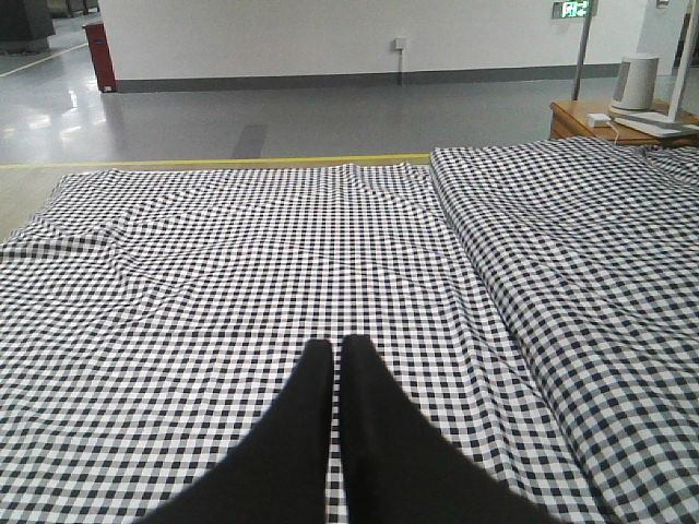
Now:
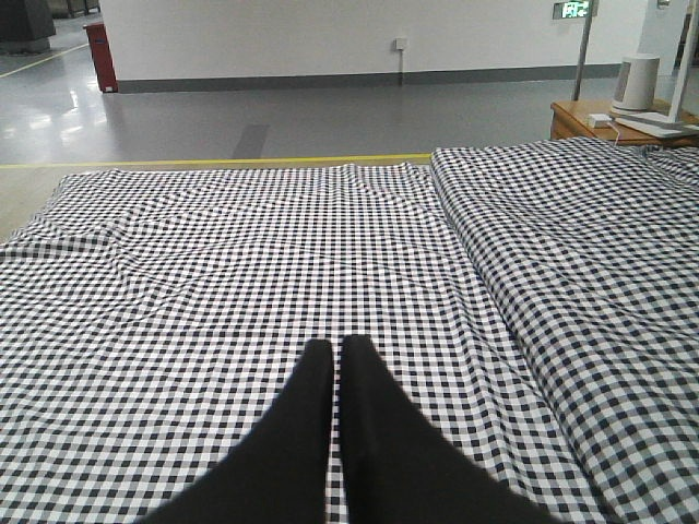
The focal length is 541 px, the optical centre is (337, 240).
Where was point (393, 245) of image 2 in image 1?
[392, 245]
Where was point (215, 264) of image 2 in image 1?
[214, 264]
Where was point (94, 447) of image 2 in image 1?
[92, 447]
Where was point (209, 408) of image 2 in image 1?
[208, 408]
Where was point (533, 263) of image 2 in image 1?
[532, 263]
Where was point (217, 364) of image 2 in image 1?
[216, 364]
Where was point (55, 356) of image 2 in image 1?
[53, 356]
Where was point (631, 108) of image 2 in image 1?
[631, 108]
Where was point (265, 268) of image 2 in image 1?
[265, 267]
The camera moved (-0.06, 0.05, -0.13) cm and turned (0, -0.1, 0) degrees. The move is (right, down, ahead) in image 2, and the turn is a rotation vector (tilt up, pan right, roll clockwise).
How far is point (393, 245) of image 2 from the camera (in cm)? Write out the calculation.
Match in image 1: (392, 245)
Lens distortion: small
Without the rotation = (392, 245) rotated by (0, 0.1, 0) degrees = (393, 245)
Disparity in x = 393 - 393 = 0 px, too small to triangulate
Depth ≈ 111.1 cm
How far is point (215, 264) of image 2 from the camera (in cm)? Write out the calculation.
Match in image 1: (214, 264)
Lens distortion: small
Without the rotation = (214, 264) rotated by (0, 0.1, 0) degrees = (215, 264)
Disparity in x = 215 - 215 = 0 px, too small to triangulate
Depth ≈ 106.7 cm
